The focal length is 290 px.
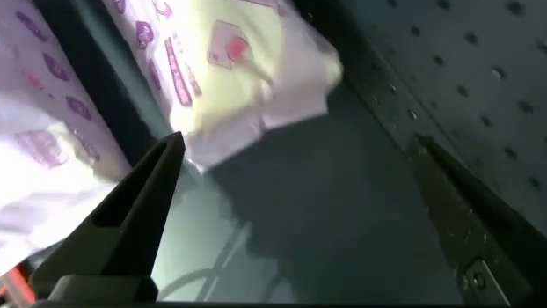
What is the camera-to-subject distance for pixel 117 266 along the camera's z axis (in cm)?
7.9

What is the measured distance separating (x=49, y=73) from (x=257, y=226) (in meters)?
0.170

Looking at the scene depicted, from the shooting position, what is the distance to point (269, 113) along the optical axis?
0.573ft

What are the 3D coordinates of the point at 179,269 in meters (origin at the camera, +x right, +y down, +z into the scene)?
(-0.069, 0.085, 0.215)

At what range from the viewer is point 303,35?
0.179 m

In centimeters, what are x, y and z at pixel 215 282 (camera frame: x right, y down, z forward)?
(-4.3, 9.6, 21.9)

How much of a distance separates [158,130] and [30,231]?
0.110 meters

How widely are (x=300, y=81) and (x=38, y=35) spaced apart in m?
0.167

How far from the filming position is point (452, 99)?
190mm

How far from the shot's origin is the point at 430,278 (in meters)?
0.254

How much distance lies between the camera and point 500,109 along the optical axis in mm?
171

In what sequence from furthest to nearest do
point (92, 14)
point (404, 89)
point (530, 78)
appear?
point (92, 14), point (404, 89), point (530, 78)

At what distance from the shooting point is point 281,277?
23.0 cm

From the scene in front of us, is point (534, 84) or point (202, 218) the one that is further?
point (202, 218)

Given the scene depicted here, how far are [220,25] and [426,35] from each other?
0.413 ft

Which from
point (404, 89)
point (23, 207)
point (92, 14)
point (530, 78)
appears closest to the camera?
point (23, 207)

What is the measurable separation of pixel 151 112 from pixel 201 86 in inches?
4.52

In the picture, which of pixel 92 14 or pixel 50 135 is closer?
pixel 50 135

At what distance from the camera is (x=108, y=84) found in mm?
240

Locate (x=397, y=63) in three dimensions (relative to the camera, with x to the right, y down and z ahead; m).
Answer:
(0.087, -0.064, 0.206)

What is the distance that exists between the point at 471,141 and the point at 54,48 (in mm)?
286

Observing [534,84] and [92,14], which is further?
[92,14]

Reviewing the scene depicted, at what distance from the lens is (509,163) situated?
18.4 centimetres
